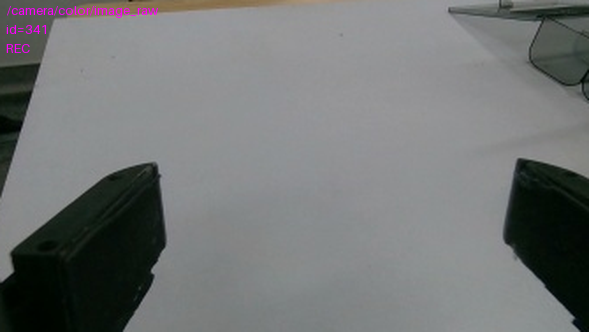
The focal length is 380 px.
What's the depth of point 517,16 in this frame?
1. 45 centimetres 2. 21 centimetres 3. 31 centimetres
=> 1. 45 centimetres
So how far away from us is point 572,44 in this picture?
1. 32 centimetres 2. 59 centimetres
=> 1. 32 centimetres
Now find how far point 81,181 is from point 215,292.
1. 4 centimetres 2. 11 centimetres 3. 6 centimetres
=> 2. 11 centimetres
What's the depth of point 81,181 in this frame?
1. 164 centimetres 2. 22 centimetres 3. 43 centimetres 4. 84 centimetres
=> 2. 22 centimetres
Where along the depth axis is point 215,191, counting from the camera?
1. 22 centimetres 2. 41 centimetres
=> 1. 22 centimetres
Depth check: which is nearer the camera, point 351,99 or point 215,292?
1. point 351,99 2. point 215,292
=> 2. point 215,292
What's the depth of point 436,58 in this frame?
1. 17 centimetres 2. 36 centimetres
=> 2. 36 centimetres
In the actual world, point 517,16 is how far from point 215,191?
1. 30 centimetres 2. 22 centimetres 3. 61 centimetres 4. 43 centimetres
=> 4. 43 centimetres
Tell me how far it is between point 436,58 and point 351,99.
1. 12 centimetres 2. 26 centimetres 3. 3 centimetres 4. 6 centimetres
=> 1. 12 centimetres
